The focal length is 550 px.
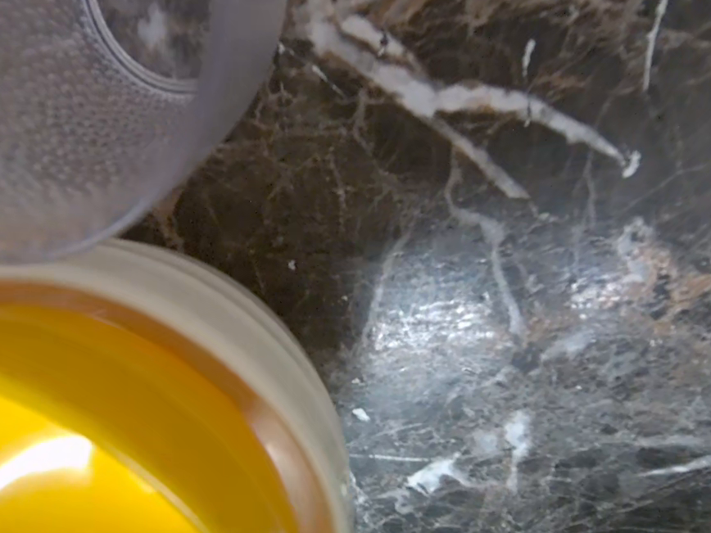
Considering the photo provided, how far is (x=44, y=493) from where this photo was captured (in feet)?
0.418

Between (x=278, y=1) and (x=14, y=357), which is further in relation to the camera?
(x=278, y=1)

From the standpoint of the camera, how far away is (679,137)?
135 mm

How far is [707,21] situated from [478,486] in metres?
0.125

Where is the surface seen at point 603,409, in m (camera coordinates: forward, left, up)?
(0.160, -0.069, -0.039)

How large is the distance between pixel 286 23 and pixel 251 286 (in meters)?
0.063

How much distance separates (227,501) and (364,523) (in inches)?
4.79

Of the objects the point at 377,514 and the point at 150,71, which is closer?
the point at 150,71

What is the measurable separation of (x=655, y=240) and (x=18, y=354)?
140 millimetres

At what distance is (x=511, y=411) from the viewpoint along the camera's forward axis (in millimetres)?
163

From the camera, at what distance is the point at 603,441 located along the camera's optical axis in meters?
0.163

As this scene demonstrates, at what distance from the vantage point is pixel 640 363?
6.08 inches

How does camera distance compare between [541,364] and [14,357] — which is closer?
[14,357]

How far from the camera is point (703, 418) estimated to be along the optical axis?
0.158m

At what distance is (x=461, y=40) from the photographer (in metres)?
0.132

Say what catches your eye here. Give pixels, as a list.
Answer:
- off-white bowl (284, 372)

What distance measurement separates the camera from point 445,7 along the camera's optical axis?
0.428 ft

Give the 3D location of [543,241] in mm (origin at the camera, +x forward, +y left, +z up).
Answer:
(146, -47, 5)
